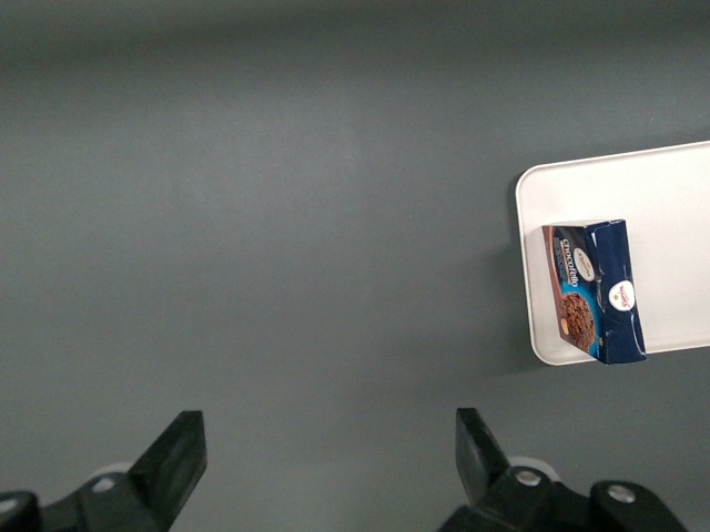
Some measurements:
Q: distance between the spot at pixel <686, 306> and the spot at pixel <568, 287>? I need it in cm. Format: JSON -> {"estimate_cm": 17.8}
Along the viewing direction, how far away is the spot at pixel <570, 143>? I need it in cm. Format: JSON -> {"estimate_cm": 50.6}
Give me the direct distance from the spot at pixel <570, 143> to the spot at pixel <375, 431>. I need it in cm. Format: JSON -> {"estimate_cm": 43.0}
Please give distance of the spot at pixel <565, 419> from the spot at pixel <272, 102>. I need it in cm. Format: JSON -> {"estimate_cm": 53.8}
